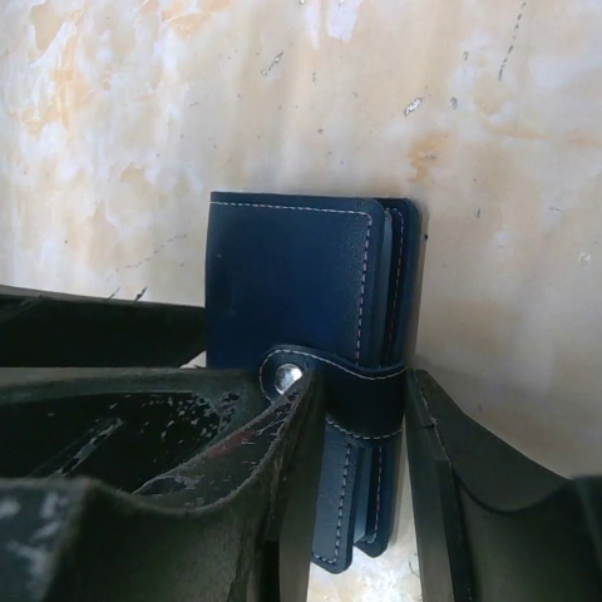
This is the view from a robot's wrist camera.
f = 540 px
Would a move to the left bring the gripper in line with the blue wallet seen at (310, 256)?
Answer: Yes.
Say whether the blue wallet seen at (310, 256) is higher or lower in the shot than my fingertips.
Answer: Higher.
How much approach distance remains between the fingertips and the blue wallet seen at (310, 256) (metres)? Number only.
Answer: 0.029
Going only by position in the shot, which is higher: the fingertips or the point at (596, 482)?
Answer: The fingertips.
